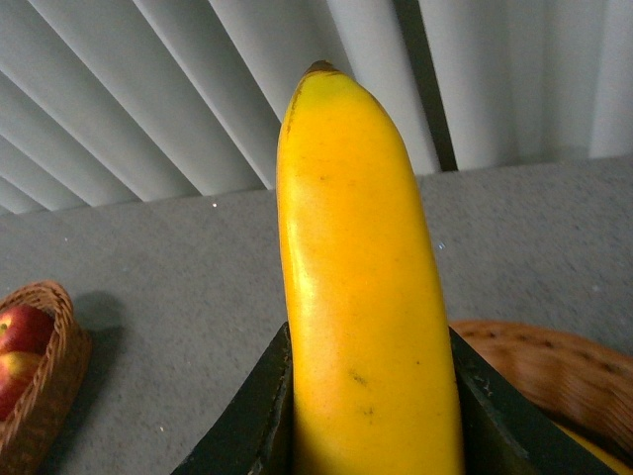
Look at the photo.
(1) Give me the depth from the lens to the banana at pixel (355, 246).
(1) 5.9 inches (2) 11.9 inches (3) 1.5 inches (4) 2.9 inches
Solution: 4
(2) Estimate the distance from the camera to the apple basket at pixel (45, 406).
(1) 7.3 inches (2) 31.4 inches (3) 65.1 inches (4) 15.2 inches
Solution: 4
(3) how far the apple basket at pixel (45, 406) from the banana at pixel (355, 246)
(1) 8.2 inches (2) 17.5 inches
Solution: 2
